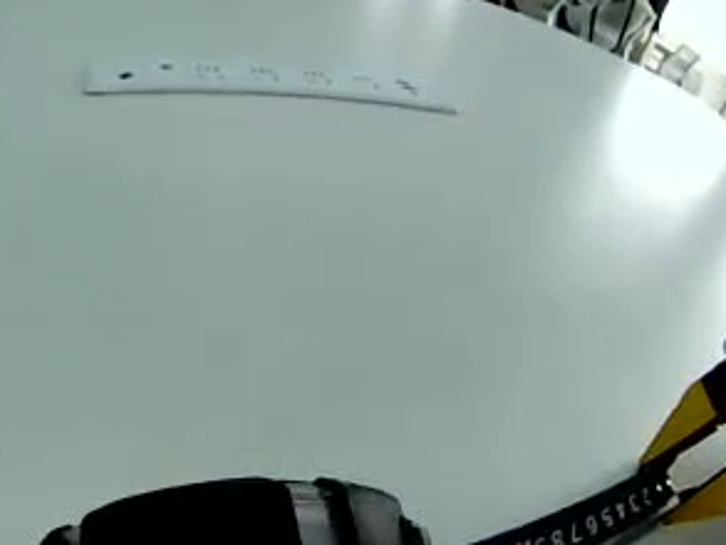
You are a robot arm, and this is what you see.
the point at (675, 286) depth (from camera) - 348 millimeters.
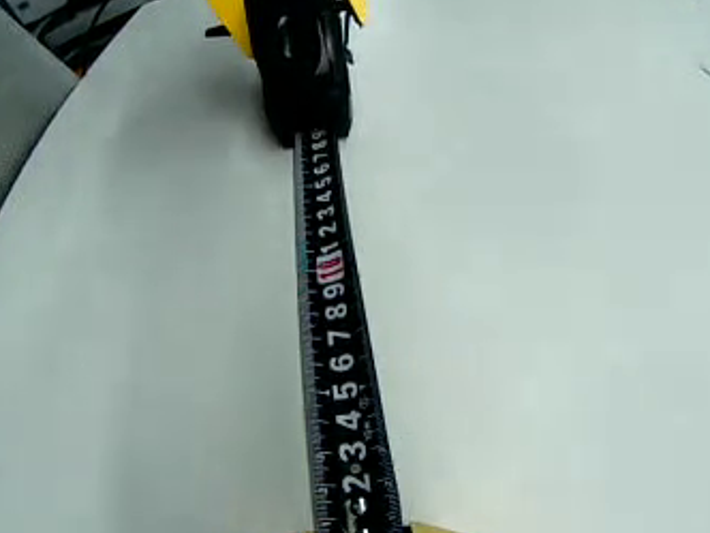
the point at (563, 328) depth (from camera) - 153 millimeters.
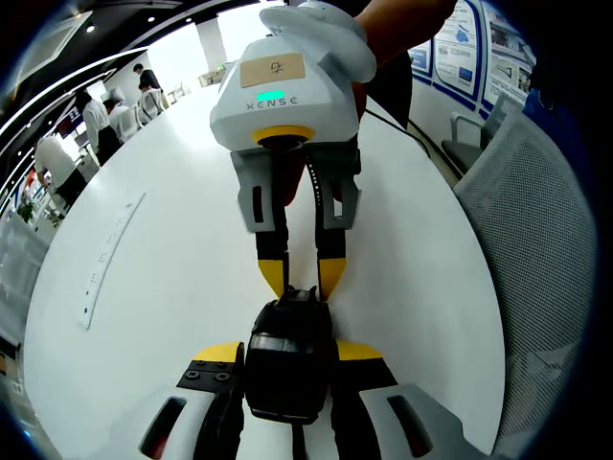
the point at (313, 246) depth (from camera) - 213 millimeters.
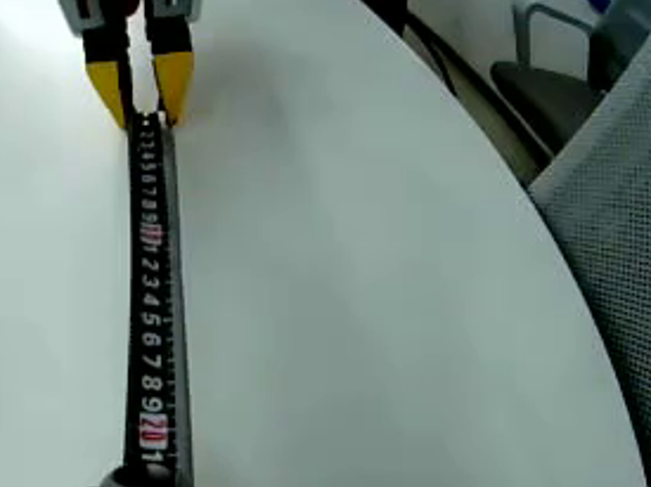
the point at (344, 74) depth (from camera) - 382 millimeters.
